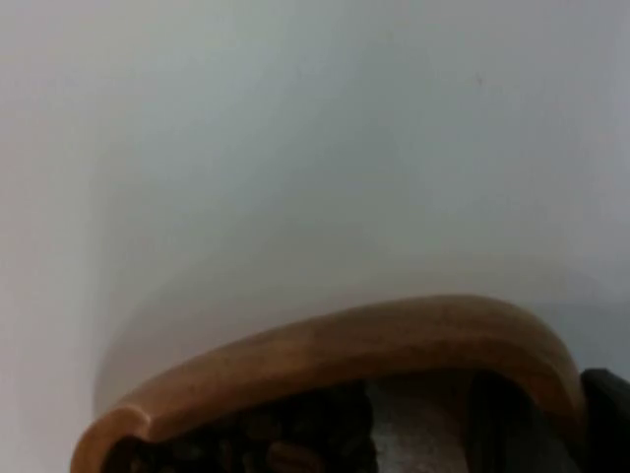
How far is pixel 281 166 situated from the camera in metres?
0.12

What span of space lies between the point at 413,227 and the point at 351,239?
1.3 centimetres

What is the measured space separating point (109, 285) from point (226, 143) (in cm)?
3.9

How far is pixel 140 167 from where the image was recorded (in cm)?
12.2

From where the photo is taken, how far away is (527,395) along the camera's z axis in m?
0.11

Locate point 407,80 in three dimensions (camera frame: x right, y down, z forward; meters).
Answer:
(0.018, -0.034, 0.118)

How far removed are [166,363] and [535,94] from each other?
0.305 ft

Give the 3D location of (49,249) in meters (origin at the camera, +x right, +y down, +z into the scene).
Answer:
(-0.055, -0.001, 0.125)

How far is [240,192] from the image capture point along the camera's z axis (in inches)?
4.82

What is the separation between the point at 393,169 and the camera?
12.1 cm

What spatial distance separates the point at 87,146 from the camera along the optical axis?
0.399 ft

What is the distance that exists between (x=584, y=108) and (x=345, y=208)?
50 mm

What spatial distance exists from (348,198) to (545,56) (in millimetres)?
47

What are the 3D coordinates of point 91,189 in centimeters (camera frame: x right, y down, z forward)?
(-4.5, -1.3, 12.3)

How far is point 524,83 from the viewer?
118 mm

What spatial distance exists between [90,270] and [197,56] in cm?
4.9

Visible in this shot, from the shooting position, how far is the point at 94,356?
0.13m

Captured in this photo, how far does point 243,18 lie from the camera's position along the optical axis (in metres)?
0.12
